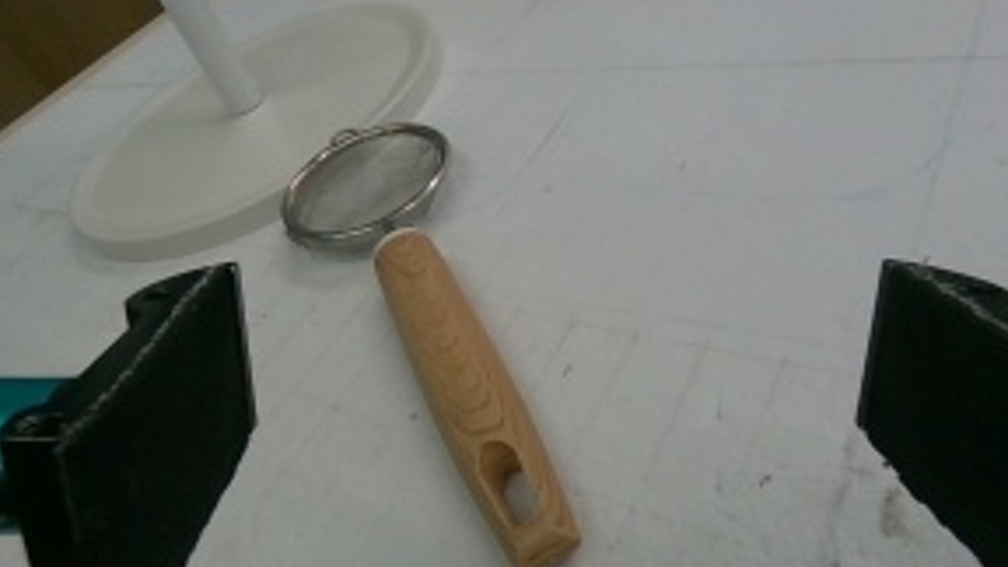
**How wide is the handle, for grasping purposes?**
20 millimeters

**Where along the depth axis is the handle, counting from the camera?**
188 millimeters

